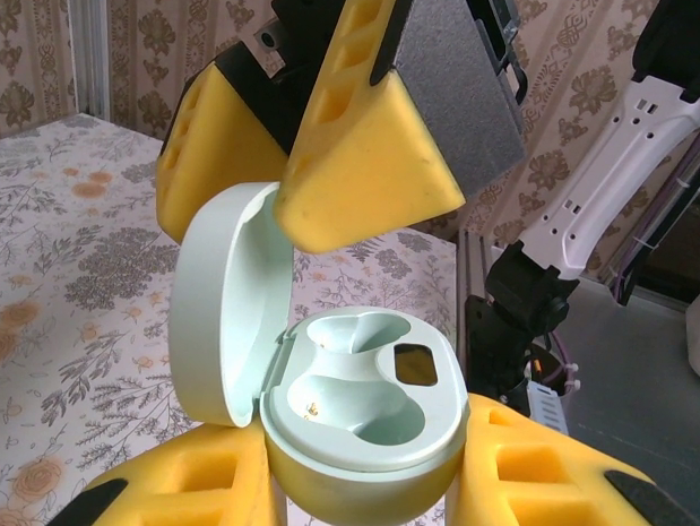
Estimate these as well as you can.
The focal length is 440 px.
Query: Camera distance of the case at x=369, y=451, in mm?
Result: 69 mm
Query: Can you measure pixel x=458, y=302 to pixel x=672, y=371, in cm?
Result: 33.2 cm
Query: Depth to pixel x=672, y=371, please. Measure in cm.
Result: 63.2 cm
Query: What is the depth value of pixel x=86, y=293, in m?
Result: 0.457 m
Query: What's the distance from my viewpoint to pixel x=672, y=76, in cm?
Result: 37.8 cm
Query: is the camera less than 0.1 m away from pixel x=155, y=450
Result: yes
